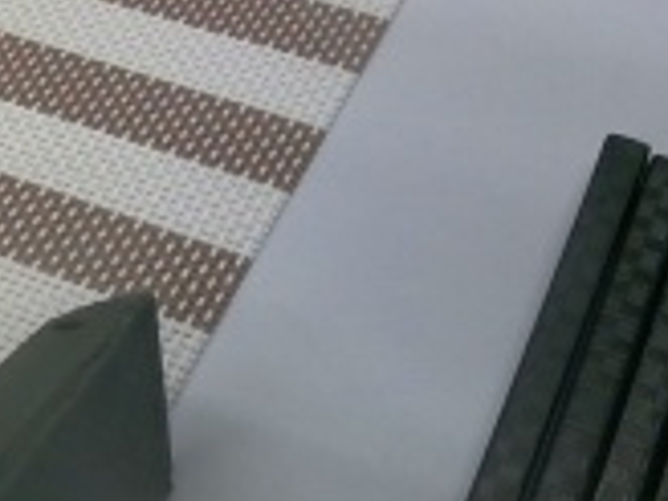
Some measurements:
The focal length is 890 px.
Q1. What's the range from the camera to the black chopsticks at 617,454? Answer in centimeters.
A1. roughly 9.4 cm

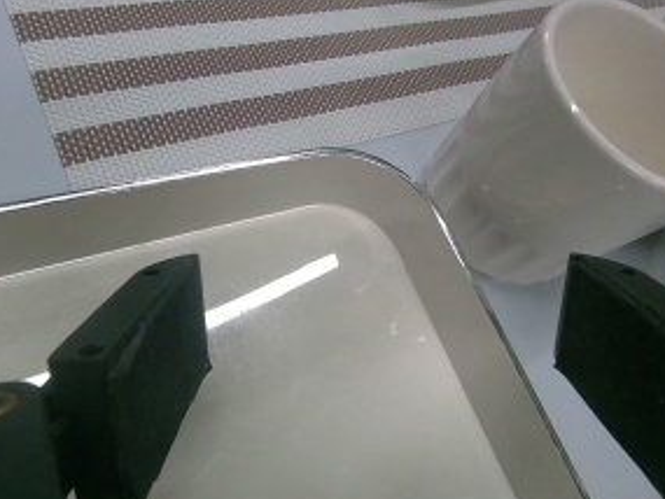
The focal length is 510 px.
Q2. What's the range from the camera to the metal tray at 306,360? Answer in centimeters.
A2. roughly 13.8 cm

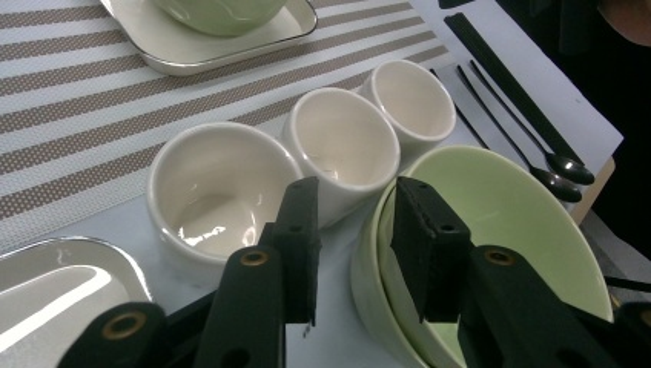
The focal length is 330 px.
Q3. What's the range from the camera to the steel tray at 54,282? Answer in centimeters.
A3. roughly 15.0 cm

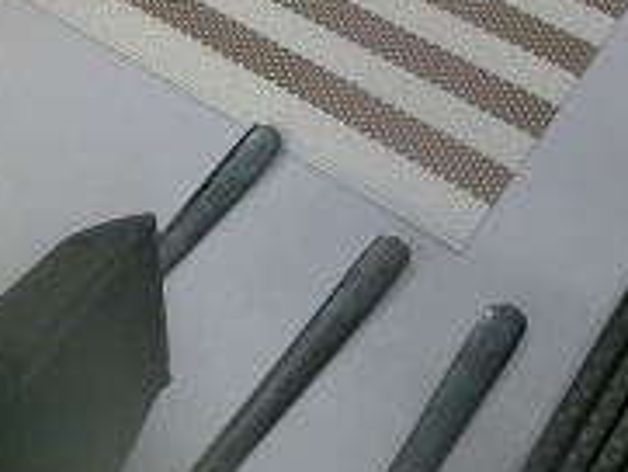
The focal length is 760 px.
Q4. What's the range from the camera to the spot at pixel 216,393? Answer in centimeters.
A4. roughly 17.5 cm

